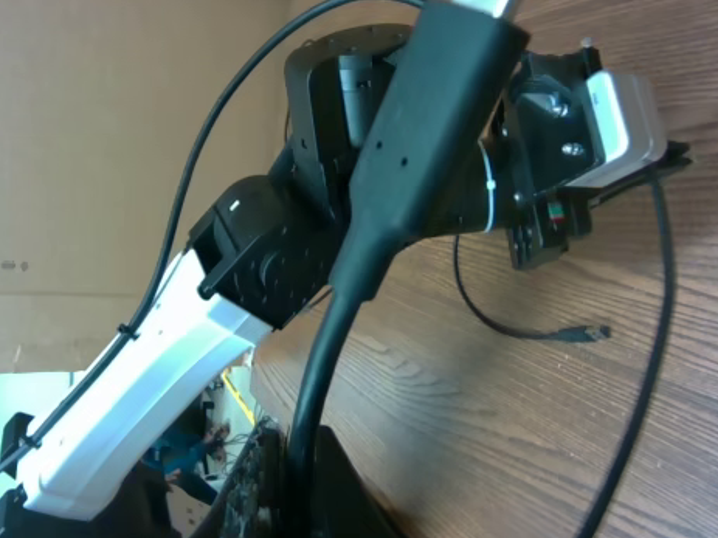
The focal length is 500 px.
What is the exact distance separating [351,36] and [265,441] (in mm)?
243

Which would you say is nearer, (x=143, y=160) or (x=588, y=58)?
(x=588, y=58)

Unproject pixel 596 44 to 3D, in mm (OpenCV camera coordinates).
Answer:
(192, -184, 430)

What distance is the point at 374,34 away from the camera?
26.6 centimetres

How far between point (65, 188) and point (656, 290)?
853 millimetres

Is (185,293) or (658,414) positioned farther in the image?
(658,414)

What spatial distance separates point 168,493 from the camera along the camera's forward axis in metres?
0.396

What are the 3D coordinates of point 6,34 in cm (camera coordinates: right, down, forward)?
(-56.0, -37.4, 73.6)

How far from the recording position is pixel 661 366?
0.379 metres

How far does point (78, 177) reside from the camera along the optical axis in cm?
82.4

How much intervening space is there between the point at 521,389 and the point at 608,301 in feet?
0.381

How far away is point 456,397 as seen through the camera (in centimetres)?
54.4

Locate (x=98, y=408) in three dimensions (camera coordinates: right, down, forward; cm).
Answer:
(-15.5, 8.3, 28.4)

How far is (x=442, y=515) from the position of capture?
0.554 meters

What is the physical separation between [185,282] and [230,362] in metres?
0.057

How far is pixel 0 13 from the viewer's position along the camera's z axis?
0.727 meters

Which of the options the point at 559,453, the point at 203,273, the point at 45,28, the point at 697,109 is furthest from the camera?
the point at 45,28

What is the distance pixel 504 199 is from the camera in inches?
11.53

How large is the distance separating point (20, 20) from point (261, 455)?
3.120 ft

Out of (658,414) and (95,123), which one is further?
(95,123)

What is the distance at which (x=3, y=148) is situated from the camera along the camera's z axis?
2.483ft

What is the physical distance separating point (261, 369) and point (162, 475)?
0.589m

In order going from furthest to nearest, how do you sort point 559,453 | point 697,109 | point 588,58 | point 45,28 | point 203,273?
point 45,28
point 559,453
point 697,109
point 203,273
point 588,58
